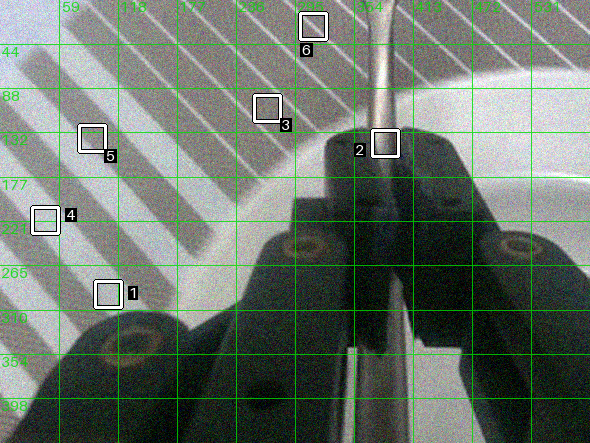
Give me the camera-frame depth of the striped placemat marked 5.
around 18.3 cm
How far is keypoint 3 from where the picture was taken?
around 17.4 cm
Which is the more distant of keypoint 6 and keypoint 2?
keypoint 6
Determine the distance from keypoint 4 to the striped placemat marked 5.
around 3.2 cm
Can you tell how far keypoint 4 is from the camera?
around 18.1 cm
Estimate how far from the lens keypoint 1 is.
around 17.3 cm
